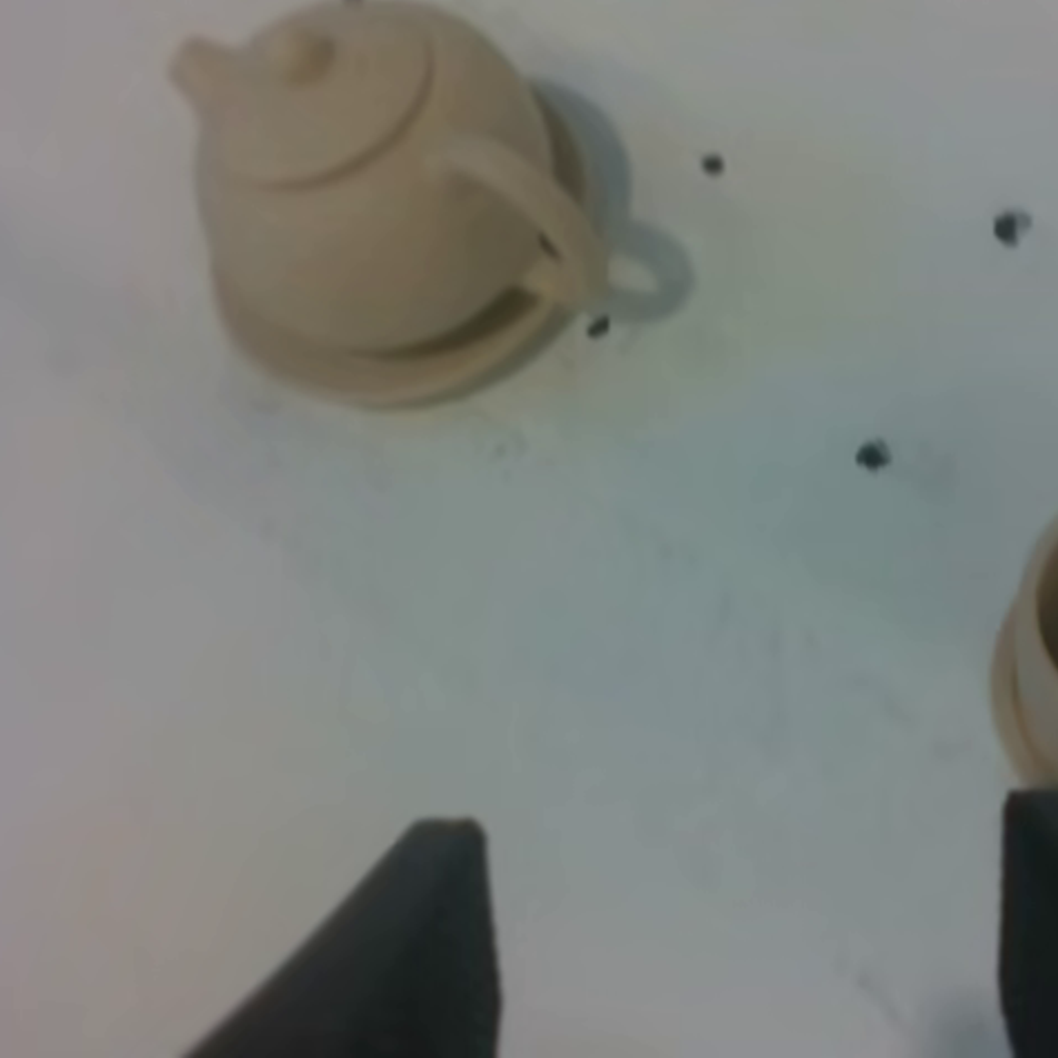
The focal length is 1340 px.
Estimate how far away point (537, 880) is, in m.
0.31
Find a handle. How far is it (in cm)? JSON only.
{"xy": [535, 212], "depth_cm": 30.6}
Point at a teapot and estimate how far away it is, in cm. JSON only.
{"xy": [348, 177], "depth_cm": 30.5}
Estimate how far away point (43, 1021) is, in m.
0.32
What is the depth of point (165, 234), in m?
0.41
